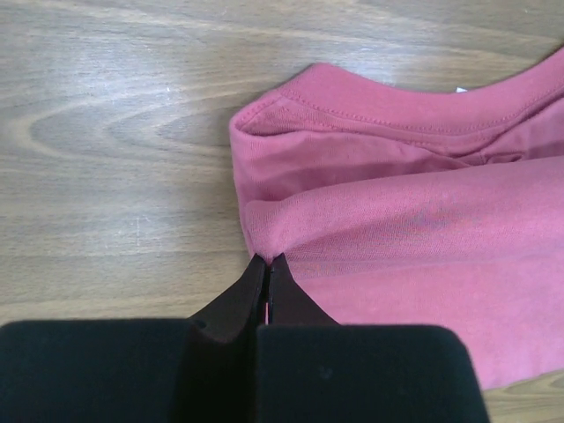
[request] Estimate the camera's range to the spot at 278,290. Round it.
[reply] About 0.10 metres from the camera.
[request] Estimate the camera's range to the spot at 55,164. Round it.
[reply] About 0.16 metres from the camera.
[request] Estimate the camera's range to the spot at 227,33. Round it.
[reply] About 0.16 metres from the camera.
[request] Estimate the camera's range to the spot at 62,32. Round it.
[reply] About 0.15 metres from the camera.
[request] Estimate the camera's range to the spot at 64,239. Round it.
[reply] About 0.18 metres from the camera.
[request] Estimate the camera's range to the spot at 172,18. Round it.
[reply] About 0.15 metres from the camera.
